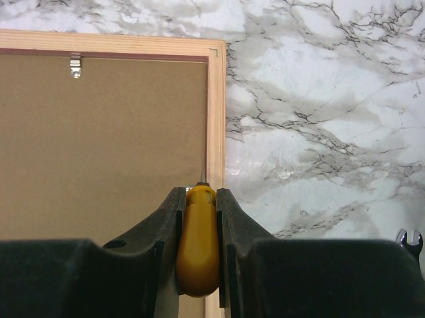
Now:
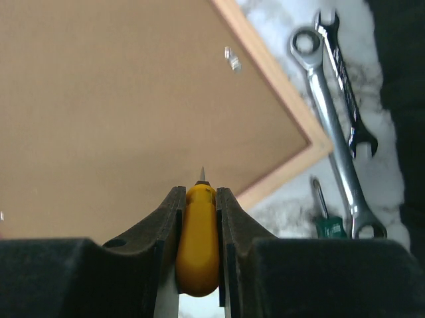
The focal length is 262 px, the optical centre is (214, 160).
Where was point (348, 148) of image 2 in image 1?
out of view
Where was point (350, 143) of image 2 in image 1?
out of view
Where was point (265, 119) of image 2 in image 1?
out of view
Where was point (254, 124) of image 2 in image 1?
out of view
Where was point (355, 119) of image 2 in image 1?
out of view
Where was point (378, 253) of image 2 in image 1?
on the gripper
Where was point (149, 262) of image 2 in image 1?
on the gripper
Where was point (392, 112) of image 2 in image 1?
out of view
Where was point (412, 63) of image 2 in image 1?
out of view
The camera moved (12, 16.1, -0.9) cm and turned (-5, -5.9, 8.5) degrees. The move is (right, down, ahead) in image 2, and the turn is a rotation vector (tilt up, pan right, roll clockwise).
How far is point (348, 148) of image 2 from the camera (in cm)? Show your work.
In image 1: out of view, so can't triangulate
Estimated depth ≈ 25.4 cm
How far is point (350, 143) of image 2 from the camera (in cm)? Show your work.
In image 1: out of view, so can't triangulate
Estimated depth ≈ 25.4 cm
